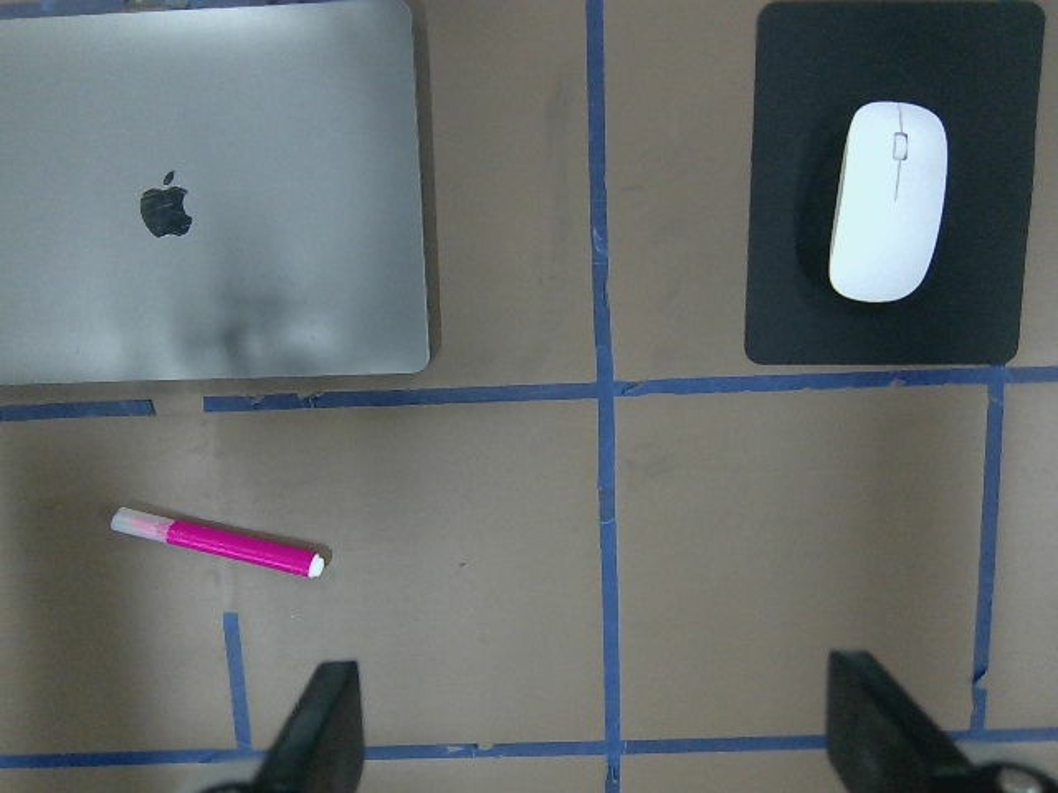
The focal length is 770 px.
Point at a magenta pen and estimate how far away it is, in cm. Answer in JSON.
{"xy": [258, 552], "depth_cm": 48.7}
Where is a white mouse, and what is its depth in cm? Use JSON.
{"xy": [895, 166], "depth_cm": 42.5}
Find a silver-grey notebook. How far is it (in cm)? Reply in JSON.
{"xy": [210, 185], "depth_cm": 45.3}
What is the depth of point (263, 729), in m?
0.51
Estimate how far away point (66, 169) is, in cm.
45.3
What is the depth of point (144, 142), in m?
0.45
